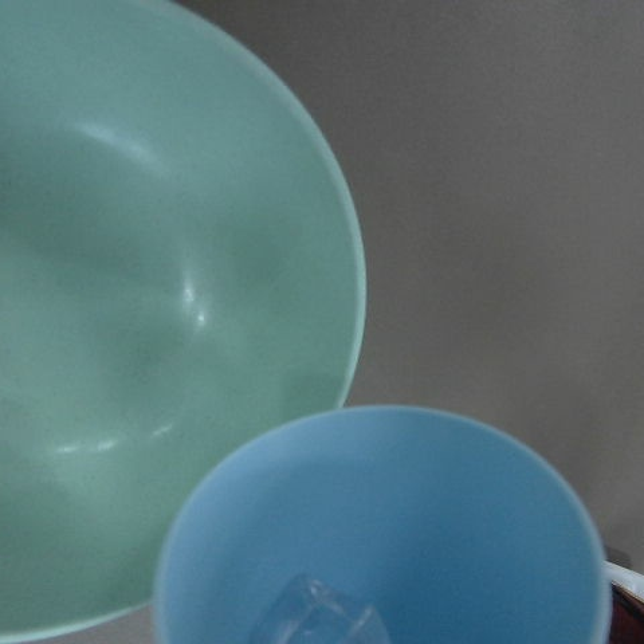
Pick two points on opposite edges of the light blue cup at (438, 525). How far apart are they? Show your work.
Physical size: about 8.9 cm
Edges: (173, 525), (592, 525)
Size in pixels = 592 - 173 = 419 px
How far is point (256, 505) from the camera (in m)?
0.141
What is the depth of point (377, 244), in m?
0.228
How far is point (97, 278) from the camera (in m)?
0.173
